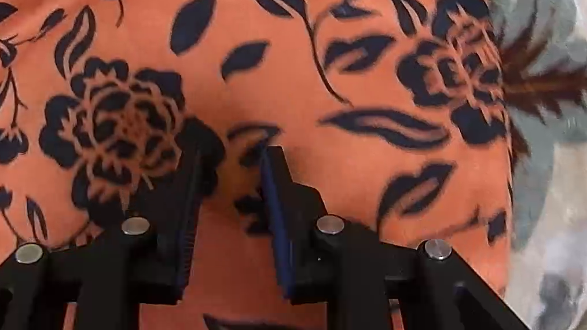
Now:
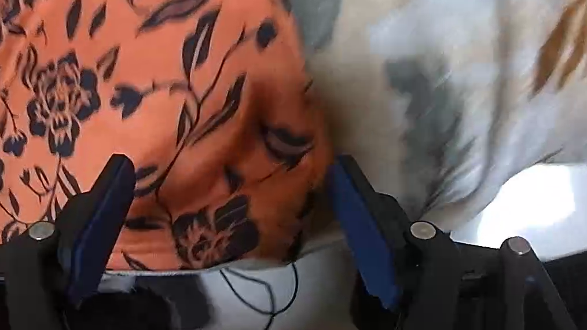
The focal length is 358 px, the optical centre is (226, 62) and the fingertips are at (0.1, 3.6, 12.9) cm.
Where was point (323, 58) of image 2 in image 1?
[515, 259]
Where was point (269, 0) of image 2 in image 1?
[507, 187]
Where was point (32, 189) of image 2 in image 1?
[8, 221]
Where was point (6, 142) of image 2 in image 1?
out of view
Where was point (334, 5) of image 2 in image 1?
[538, 209]
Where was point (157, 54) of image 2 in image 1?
[347, 170]
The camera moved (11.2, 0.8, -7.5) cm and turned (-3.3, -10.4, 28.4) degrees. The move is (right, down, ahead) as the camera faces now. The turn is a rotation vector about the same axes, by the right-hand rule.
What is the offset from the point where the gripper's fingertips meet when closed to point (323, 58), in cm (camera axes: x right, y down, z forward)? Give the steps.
Same point in image 1: (515, 259)
Lens distortion: too large to triangulate
Estimated depth ≈ 14.4 cm
Right of the camera = (x − centre x) × depth ÷ focal length = (323 − 226) × 14.4 ÷ 358 = 3.9 cm
Down from the camera = (y − centre y) × depth ÷ focal length = (58 − 62) × 14.4 ÷ 358 = -0.2 cm
From the fingertips = (right, down, depth) − fingertips = (3.9, -0.2, 14.4) − (0.1, 3.6, 12.9) = (3.8, -3.8, 1.5) cm
Would closing now pinch that exact spot? no
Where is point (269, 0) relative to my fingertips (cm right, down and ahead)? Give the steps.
Same point in image 1: (507, 187)
Lens distortion: too large to triangulate
Estimated depth ≈ 14.9 cm
Right of the camera = (x − centre x) × depth ÷ focal length = (269 − 226) × 14.9 ÷ 358 = 1.8 cm
Down from the camera = (y − centre y) × depth ÷ focal length = (0 − 62) × 14.9 ÷ 358 = -2.6 cm
From the fingertips = (right, down, depth) − fingertips = (1.8, -2.6, 14.9) − (0.1, 3.6, 12.9) = (1.7, -6.2, 2.0) cm
Would closing now pinch that exact spot? no
